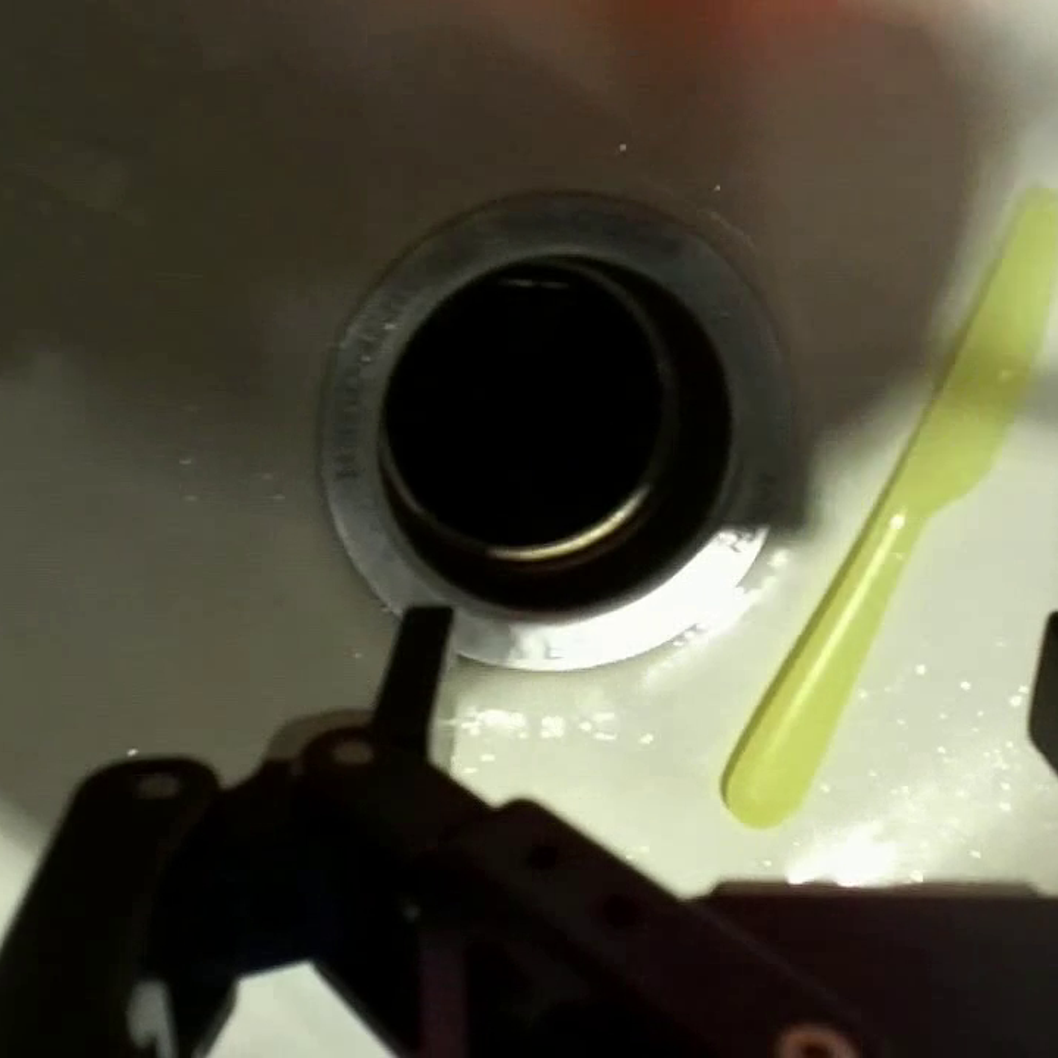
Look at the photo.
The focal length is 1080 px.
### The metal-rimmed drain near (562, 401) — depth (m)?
About 0.254 m

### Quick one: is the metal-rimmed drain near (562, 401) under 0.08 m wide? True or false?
False

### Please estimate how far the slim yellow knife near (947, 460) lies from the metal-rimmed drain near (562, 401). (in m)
About 0.100 m

